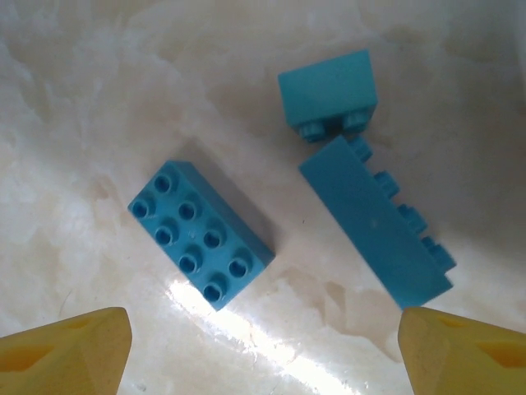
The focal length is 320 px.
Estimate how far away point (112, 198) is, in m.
0.173
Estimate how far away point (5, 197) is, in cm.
19.2
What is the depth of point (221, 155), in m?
0.156
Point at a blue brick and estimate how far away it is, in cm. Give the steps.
Pixel: (329, 95)
Edges: (283, 108), (375, 87)
Apparent size = sqrt((375 - 283)^2 + (108 - 87)^2) = 94 px
Actual size ≈ 3.1 cm
Distance = focal length * actual size / apparent size = 320 * 3.1 / 94 = 10.6 cm
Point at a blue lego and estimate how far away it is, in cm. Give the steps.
Pixel: (192, 224)
Edges: (151, 179), (247, 284)
Apparent size = sqrt((247 - 151)^2 + (284 - 179)^2) = 142 px
Actual size ≈ 6.1 cm
Distance = focal length * actual size / apparent size = 320 * 6.1 / 142 = 13.7 cm
